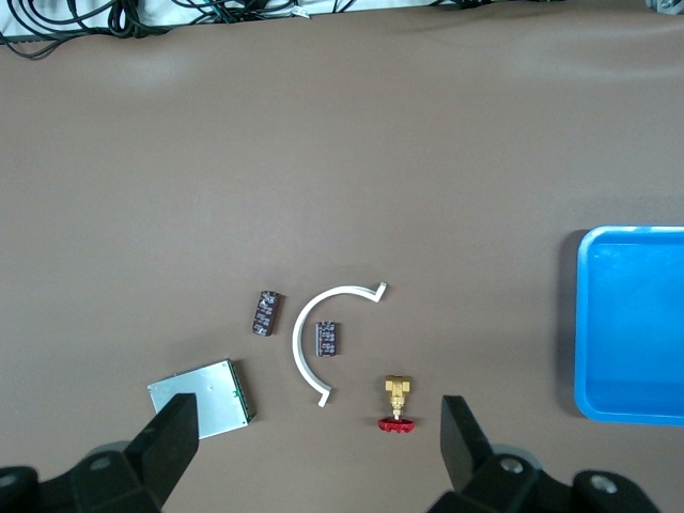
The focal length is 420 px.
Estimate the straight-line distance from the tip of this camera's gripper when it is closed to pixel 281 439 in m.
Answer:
0.52

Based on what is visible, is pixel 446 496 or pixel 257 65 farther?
pixel 257 65

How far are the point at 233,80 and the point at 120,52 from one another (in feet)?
0.63

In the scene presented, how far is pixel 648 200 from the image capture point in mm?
570

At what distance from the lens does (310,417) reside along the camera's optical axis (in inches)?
24.51

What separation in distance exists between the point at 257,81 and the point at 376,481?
0.63 m

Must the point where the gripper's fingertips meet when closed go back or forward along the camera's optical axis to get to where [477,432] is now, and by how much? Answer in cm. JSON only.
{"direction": "back", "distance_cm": 4.1}

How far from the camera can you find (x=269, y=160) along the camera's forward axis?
624mm

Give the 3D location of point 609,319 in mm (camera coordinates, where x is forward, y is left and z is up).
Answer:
(575, -370, -81)

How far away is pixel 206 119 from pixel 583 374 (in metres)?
0.65

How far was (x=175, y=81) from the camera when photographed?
2.090 ft

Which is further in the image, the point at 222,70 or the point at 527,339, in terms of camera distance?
the point at 222,70

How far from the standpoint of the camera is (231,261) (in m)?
0.63

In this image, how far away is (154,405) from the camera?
0.61 metres

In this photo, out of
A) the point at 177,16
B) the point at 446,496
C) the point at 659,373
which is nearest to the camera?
the point at 446,496

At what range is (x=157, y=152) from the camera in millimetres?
641

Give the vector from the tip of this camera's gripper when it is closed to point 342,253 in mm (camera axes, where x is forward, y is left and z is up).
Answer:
(450, -6, 73)

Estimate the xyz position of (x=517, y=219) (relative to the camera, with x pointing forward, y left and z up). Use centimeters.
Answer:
(58.8, -24.5, 5.9)

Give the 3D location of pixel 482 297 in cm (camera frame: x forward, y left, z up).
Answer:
(59.4, -19.7, -5.3)

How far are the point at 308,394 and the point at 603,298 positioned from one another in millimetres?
445

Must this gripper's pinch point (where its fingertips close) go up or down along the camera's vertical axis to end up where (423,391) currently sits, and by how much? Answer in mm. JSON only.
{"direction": "down", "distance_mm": 129}

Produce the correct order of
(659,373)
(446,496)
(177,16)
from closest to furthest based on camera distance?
(446,496) < (659,373) < (177,16)

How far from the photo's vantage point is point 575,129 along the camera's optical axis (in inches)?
22.78

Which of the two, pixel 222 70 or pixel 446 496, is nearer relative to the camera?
pixel 446 496

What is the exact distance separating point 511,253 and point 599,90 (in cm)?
25.8

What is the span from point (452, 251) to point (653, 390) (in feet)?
1.10

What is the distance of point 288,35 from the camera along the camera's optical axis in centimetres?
61.9
